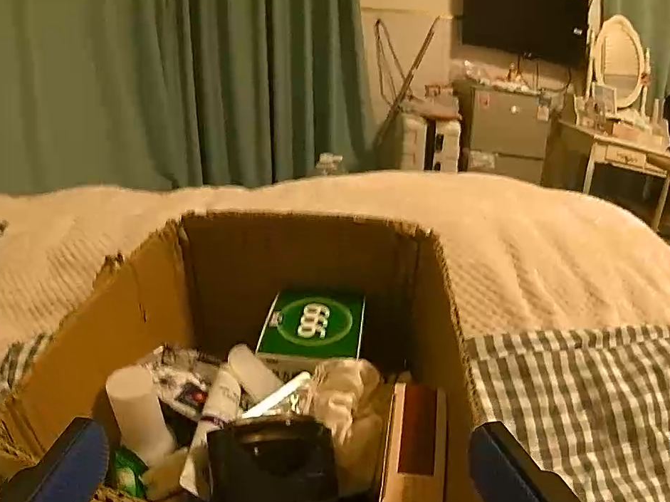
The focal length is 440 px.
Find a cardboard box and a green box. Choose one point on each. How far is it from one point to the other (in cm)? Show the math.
Cardboard box: pixel (203, 281), depth ~ 39.7 cm
Green box: pixel (310, 326), depth ~ 33.4 cm
Gap across the image ~ 10.1 cm
Depth gap = 39.7 - 33.4 = 6.3 cm
Straight-line distance = sqrt(gap across the image**2 + depth gap**2) = sqrt(10.1**2 + 6.3**2) = 11.9 cm
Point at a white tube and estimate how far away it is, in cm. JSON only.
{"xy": [132, 394], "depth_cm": 25.5}
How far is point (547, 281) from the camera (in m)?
0.443
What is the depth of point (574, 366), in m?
0.341
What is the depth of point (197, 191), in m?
0.678
